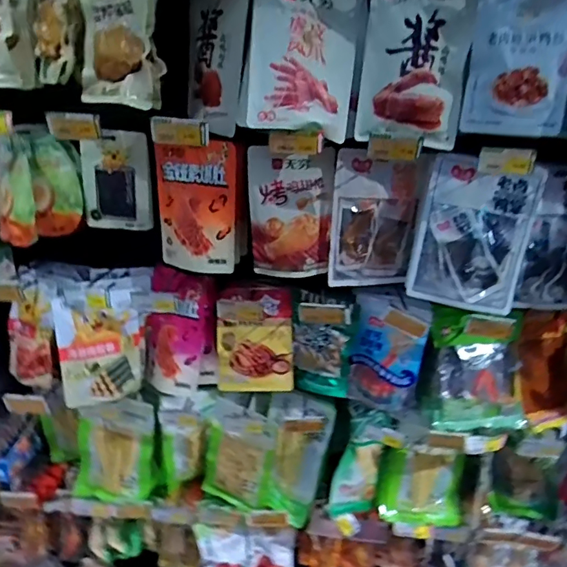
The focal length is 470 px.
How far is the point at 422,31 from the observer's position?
784mm

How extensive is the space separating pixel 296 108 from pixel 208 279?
43.4cm

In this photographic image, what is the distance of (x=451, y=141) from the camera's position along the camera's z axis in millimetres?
823

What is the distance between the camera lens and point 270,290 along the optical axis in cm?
108.0

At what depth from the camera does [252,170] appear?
89.9cm

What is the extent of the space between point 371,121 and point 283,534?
95.0cm

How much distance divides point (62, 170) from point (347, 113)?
1.898 feet

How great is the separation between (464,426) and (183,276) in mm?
687

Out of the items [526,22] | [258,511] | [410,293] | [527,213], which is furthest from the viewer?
[258,511]

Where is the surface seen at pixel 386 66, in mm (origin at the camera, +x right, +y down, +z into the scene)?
(174, -365, 804)

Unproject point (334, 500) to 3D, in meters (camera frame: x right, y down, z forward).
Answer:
(0.112, 0.477, 1.025)

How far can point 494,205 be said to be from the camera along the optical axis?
847mm

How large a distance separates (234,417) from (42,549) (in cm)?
60.2

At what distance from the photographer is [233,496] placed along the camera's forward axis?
110.0 cm

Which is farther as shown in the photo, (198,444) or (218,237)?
(198,444)

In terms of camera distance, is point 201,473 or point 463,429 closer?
point 463,429

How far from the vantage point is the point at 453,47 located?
786mm

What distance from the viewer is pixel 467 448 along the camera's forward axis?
37.43 inches

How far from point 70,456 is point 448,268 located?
3.464ft

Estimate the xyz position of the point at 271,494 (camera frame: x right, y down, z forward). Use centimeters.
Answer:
(-2.7, 48.8, 108.2)

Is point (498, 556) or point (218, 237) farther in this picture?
point (498, 556)

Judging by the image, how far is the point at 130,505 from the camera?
1.091 m

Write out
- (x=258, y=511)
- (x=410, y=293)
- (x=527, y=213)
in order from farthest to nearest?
(x=258, y=511) → (x=410, y=293) → (x=527, y=213)
